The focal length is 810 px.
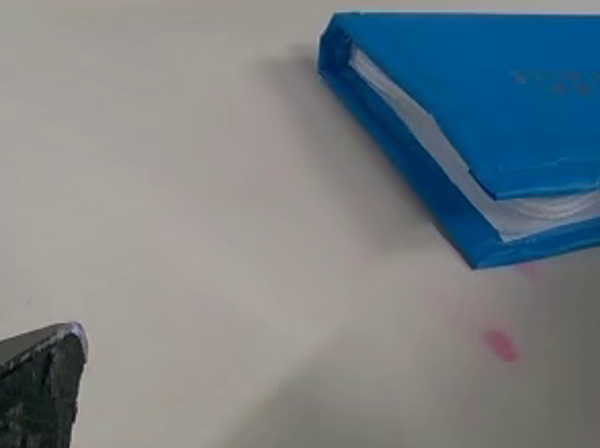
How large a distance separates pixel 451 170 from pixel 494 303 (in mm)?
35

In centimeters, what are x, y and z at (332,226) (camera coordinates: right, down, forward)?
(0.7, 0.1, 18.9)

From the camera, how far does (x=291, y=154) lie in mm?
206

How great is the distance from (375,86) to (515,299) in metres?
0.070

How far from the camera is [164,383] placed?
0.465ft

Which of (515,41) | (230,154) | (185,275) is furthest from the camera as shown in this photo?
(515,41)

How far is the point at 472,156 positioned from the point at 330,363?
61 millimetres

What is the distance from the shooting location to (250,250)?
17.5 centimetres

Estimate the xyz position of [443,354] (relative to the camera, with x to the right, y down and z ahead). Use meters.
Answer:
(0.030, 0.027, 0.167)

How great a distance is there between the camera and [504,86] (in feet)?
0.705

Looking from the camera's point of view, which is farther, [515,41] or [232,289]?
[515,41]

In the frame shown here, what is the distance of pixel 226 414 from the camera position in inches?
5.53

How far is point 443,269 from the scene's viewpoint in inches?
7.42

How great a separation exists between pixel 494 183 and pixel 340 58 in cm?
7.1

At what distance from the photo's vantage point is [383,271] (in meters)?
0.182

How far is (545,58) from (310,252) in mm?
105

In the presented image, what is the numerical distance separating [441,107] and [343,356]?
0.236 ft

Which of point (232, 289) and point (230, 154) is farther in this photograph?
point (230, 154)

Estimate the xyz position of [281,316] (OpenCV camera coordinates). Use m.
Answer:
(-0.004, 0.019, 0.162)

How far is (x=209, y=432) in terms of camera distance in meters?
0.136

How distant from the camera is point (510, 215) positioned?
19.1 cm

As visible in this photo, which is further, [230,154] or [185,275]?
[230,154]

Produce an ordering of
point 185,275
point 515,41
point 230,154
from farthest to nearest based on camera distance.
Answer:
point 515,41
point 230,154
point 185,275
